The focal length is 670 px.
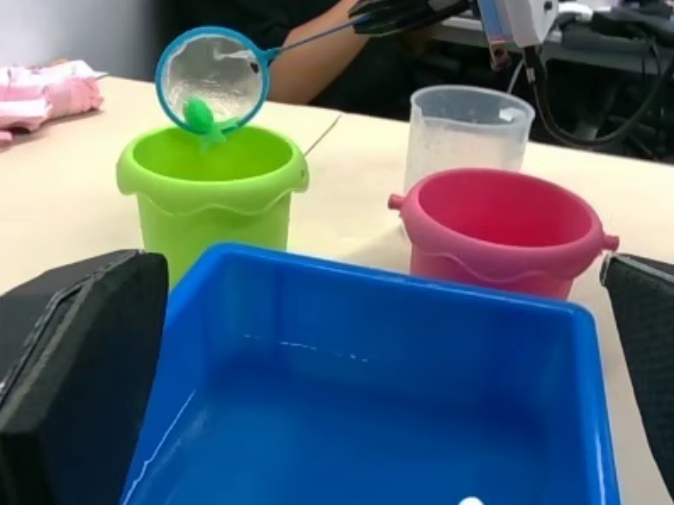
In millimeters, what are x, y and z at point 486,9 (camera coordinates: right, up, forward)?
(84, 137, 369)

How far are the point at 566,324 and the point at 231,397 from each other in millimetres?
174

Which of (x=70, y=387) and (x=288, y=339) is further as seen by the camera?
(x=288, y=339)

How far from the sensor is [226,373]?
360 millimetres

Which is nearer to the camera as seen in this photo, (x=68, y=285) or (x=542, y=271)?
(x=68, y=285)

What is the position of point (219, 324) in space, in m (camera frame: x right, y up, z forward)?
(-0.062, -0.037, 0.352)

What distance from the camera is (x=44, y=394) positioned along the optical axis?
62 millimetres

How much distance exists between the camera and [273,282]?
343 mm

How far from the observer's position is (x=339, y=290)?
33.4 cm

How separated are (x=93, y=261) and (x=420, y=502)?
0.244 meters

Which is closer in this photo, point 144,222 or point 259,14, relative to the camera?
point 144,222

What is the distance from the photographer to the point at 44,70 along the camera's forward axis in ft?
2.330

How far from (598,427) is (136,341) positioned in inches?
8.34

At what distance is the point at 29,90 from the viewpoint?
2.219 ft

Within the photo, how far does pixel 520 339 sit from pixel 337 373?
0.099m

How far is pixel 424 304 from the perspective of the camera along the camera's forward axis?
329 mm

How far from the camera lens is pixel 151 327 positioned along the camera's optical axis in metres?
0.093

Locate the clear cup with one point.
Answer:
(466,136)
